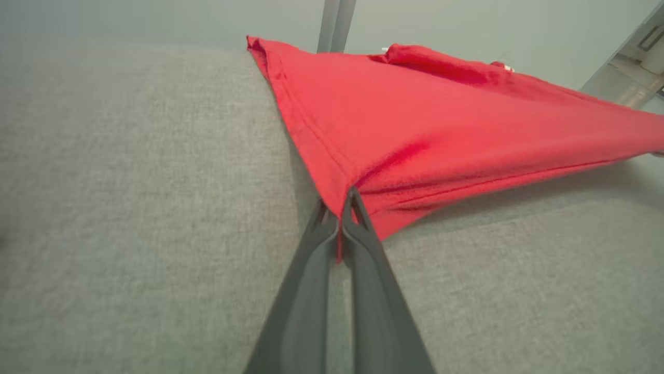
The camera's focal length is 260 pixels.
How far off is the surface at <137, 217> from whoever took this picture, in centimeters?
Around 11.0 centimeters.

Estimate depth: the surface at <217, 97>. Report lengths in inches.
Close to 6.9 inches.

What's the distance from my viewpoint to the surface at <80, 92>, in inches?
Depth: 5.9 inches.

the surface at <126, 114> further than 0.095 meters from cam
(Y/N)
Y

